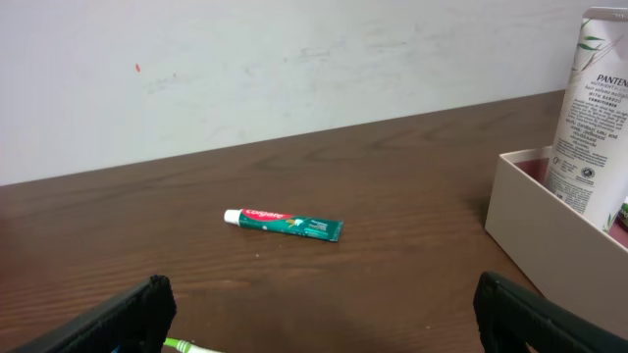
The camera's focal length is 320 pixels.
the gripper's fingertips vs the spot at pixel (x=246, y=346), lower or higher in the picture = Higher.
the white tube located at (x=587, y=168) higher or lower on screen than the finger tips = Higher.
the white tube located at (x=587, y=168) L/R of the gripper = Right.
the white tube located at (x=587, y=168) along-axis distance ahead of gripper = 0.13m.
